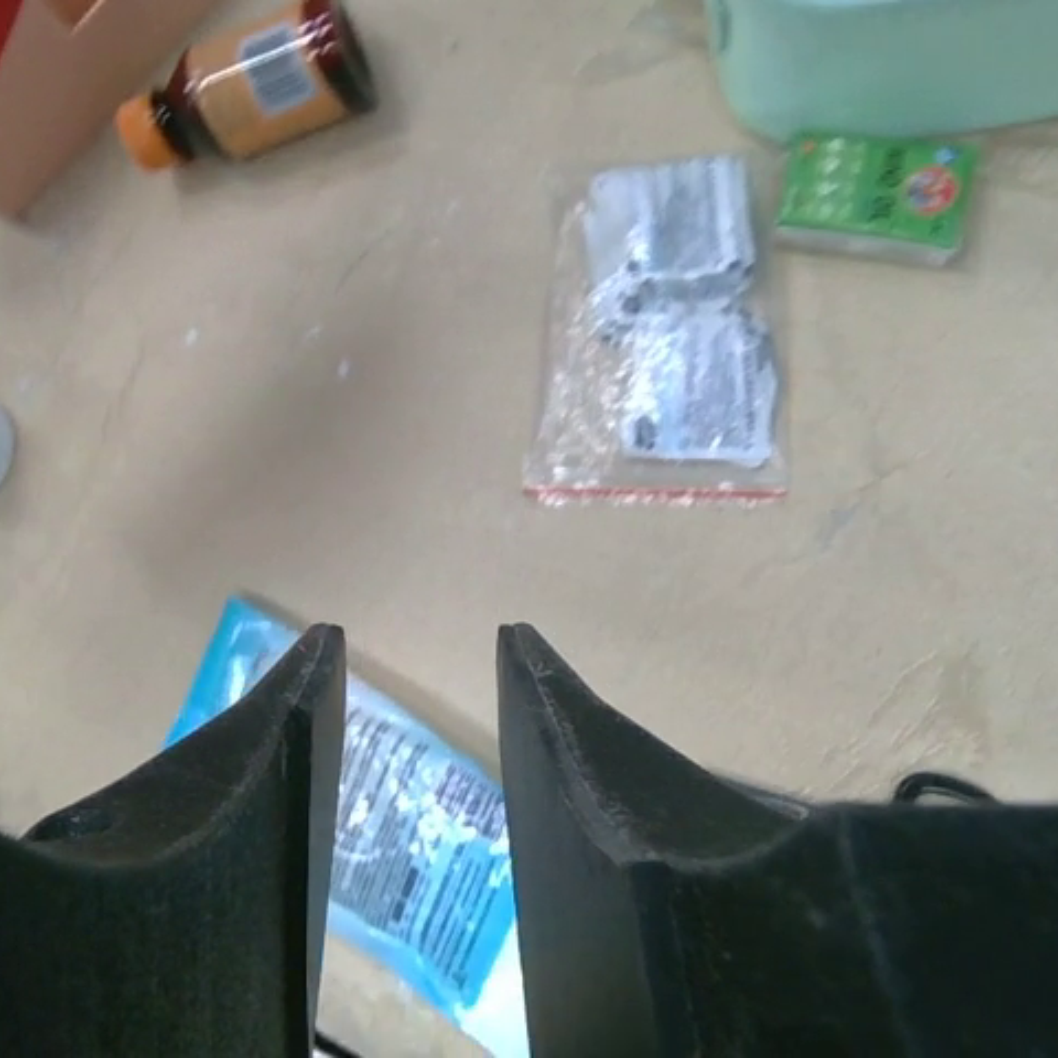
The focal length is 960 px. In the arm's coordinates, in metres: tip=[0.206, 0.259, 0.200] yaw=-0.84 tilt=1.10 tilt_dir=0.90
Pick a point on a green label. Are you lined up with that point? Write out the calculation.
Green label: pixel (882, 188)
Going straight down, the gripper lands at: (602, 682)
Error right in the image ≈ 0.098 m
Error up in the image ≈ 0.154 m
Image right, in the arm's axes = (cos(yaw), sin(yaw)) = (cos(-0.84), sin(-0.84)) = (0.667, -0.745)
Image up, in the arm's axes = (-sin(yaw), cos(yaw)) = (0.745, 0.667)
Move = error right × image right + error up × image up = 0.098 × (0.667, -0.745) + 0.154 × (0.745, 0.667) = (0.180, 0.030) m
Target = tip + move = (0.206, 0.259) + (0.180, 0.030) = (0.386, 0.289) m
Length of the move = √(0.180² + 0.030²) = 0.182 m
Lined up (within 0.02 m)? 0.182 ≥ 0.02, so no
